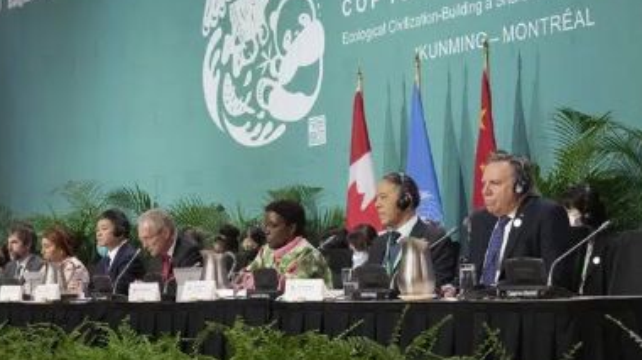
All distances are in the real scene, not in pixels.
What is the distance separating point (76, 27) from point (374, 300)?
21.7 ft

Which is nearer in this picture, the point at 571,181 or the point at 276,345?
the point at 276,345

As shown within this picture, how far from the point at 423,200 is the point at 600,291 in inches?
72.6

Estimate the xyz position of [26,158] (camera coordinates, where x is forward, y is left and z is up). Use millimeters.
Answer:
(10707, 2156, 161)

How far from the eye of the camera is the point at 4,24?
11047mm

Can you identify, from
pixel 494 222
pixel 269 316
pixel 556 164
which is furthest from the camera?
pixel 556 164

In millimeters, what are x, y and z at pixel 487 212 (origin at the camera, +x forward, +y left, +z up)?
(5131, -581, -112)

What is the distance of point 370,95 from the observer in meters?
7.48

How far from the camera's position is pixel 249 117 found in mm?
8392

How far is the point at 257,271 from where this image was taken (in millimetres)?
4978

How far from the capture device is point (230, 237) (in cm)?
708

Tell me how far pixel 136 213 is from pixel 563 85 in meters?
3.70

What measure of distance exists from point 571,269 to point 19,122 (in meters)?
6.62

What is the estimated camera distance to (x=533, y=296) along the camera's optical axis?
11.8 feet

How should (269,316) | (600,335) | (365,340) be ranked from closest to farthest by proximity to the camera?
(365,340)
(600,335)
(269,316)

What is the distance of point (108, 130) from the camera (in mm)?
9790

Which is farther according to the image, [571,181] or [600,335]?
[571,181]

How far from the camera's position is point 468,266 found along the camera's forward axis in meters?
4.04

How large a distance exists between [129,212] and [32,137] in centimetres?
163

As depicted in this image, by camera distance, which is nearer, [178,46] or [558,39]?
[558,39]

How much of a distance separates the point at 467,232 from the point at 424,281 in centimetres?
156

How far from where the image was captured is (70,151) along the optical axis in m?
10.2

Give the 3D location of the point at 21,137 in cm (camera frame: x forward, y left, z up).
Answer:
(1079, 221, 31)
